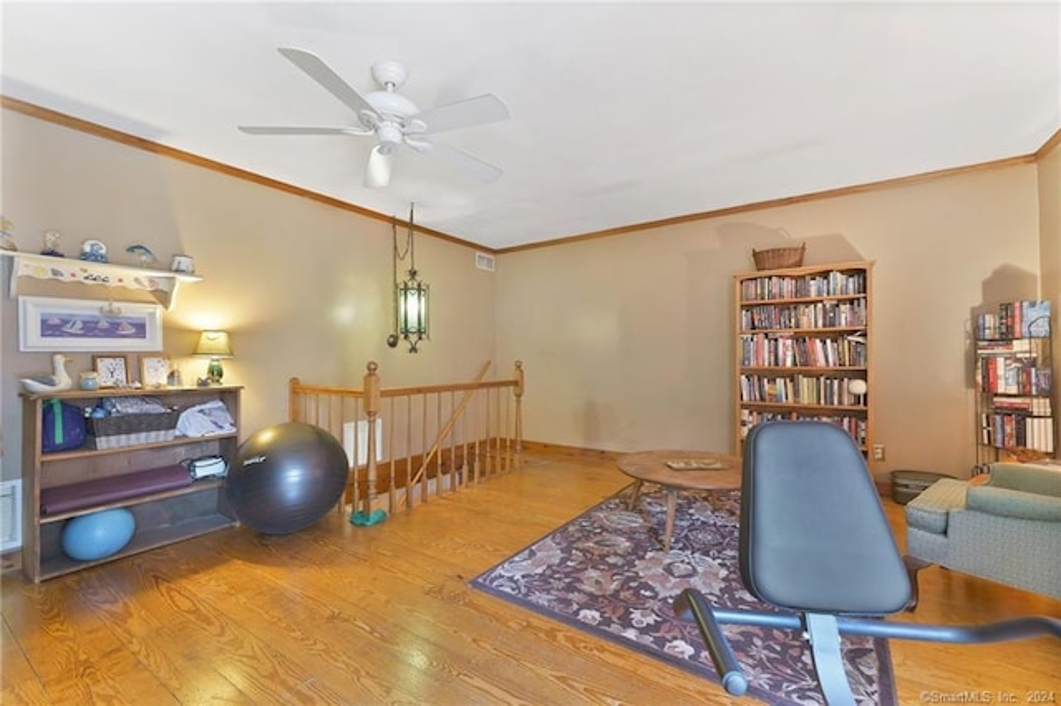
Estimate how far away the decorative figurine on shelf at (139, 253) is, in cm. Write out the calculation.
Edges: (126, 248), (157, 263)
Physical span ≈ 23.1 cm
Apparent span = √((157 - 126)² + (263 - 248)²) = 34 px
Focal length ≈ 450 px
Distance from the camera = focal length · physical span / apparent span = 450 · 23.1 / 34 = 305.7 cm
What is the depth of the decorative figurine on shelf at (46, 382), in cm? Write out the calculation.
Edges: (19, 382), (72, 382)
Physical span ≈ 30.6 cm
Apparent span = 72 - 19 = 53 px
Distance from the camera = focal length · physical span / apparent span = 450 · 30.6 / 53 = 259.8 cm
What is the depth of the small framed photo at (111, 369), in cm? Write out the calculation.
Edges: (93, 370), (129, 370)
Physical span ≈ 22.6 cm
Apparent span = 129 - 93 = 36 px
Distance from the camera = focal length · physical span / apparent span = 450 · 22.6 / 36 = 282.5 cm
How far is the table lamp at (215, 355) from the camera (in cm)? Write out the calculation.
Edges: (213, 329), (213, 384)
Physical span ≈ 39.1 cm
Apparent span = 384 - 329 = 55 px
Distance from the camera = focal length · physical span / apparent span = 450 · 39.1 / 55 = 319.9 cm
